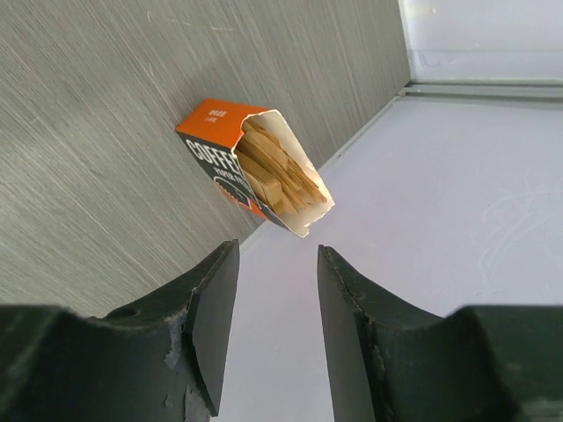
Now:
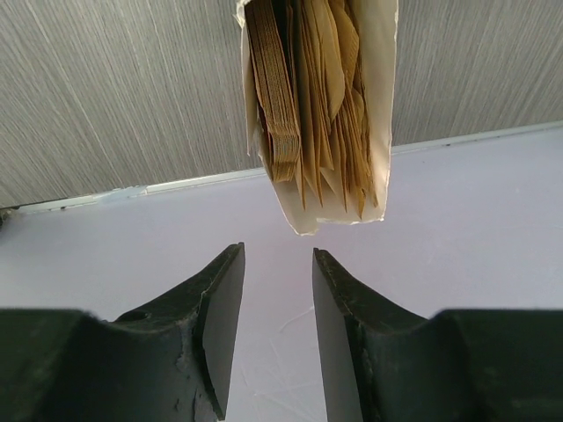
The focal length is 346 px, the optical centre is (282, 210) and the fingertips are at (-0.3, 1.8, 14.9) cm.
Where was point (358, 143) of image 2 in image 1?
[301, 173]
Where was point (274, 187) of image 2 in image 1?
[278, 217]
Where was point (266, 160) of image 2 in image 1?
[269, 206]
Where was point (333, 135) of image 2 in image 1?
[291, 176]
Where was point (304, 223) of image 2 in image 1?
[300, 230]
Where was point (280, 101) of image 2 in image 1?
[263, 173]
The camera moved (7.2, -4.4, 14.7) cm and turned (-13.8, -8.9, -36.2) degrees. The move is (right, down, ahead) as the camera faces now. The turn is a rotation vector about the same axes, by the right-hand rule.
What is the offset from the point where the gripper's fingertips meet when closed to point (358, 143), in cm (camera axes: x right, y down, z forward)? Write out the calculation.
In image 1: (301, 173)
Lens distortion: small
With the camera's turn undone = (301, 173) rotated by (13.8, 8.9, 36.2) degrees = (401, 126)
Shift in x = 401 - 358 = 43 px
Pixels from centre = 401 - 282 = 119 px
Depth = (focal length × move right - pixels from centre × move ahead) / shift = (346 × 7.2 - 119 × 14.7) / 43 = (2491.2 - 1749.3) / 43 = 741.9 / 43 = 17.3 cm
Right of the camera = (x - centre x) × depth / focal length = (358 - 282) × 17.3 / 346 = 3.8 cm
Down from the camera = (y - centre y) × depth / focal length = (143 - 210) × 17.3 / 346 = -3.4 cm
From the fingertips = (right, down, depth) - fingertips = (3.8, -3.4, 17.3) - (-0.3, 1.8, 14.9) = (4.1, -5.2, 2.4) cm
Between the fingers? no
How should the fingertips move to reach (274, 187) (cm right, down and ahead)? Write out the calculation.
In image 1: (278, 217)
Lens distortion: small
With the camera's turn undone = (278, 217) rotated by (13.8, 8.9, 36.2) degrees = (352, 151)
Shift in x = 352 - 274 = 78 px
Pixels from centre = 352 - 282 = 70 px
Depth = (focal length × move right - pixels from centre × move ahead) / shift = (346 × 7.2 - 70 × 14.7) / 78 = (2491.2 - 1029) / 78 = 1462.2 / 78 = 18.7 cm
Right of the camera = (x - centre x) × depth / focal length = (274 - 282) × 18.7 / 346 = -0.4 cm
Down from the camera = (y - centre y) × depth / focal length = (187 - 210) × 18.7 / 346 = -1.2 cm
From the fingertips = (right, down, depth) - fingertips = (-0.4, -1.2, 18.7) - (-0.3, 1.8, 14.9) = (-0.1, -3.0, 3.8) cm
Between the fingers? no
